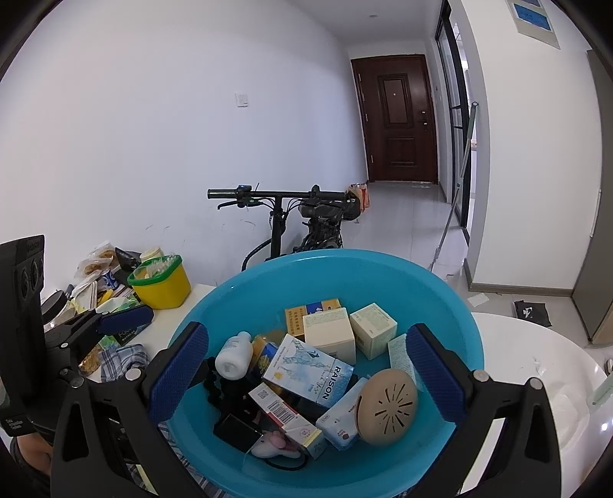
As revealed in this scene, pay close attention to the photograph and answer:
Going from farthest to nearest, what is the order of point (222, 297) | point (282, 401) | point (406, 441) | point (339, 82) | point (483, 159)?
point (339, 82) → point (483, 159) → point (222, 297) → point (282, 401) → point (406, 441)

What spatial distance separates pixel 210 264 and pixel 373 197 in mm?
2807

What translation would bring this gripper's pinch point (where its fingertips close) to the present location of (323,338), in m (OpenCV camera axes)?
(0.020, 0.061, 0.136)

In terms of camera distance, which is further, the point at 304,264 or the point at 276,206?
the point at 276,206

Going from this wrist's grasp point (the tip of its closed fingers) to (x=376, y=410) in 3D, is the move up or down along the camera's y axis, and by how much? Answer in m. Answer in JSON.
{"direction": "down", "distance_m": 0.098}

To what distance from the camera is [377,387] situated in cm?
17.9

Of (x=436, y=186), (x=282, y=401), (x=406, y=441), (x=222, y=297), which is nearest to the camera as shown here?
(x=406, y=441)

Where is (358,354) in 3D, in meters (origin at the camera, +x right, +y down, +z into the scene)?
(0.072, 0.134, 0.298)

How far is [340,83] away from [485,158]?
2.310 meters

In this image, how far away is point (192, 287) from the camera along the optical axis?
525mm

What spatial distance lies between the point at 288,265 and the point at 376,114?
12.627 ft

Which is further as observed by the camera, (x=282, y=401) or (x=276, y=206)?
(x=276, y=206)

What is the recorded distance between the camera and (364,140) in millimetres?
3542

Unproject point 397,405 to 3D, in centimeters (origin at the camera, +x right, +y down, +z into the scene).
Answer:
(8.7, 14.1, 17.8)

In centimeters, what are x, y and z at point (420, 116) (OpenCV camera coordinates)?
(180.0, -220.2, 290.5)

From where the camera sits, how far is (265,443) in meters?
0.177

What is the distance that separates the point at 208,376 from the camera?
23.7 cm

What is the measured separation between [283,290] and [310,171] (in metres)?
1.692

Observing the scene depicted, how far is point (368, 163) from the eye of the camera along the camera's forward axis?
12.214 ft

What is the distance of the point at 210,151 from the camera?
0.935 m

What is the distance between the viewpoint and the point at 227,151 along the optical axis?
1.029m

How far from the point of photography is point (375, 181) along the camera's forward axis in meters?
3.917

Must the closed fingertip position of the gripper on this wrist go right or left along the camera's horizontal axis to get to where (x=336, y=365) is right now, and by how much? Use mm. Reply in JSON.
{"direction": "right", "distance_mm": 32}

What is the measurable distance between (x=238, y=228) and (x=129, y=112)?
78.7cm

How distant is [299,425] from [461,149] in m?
2.719

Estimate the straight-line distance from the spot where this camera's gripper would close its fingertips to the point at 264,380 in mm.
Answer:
139

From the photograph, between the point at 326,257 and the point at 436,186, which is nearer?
the point at 326,257
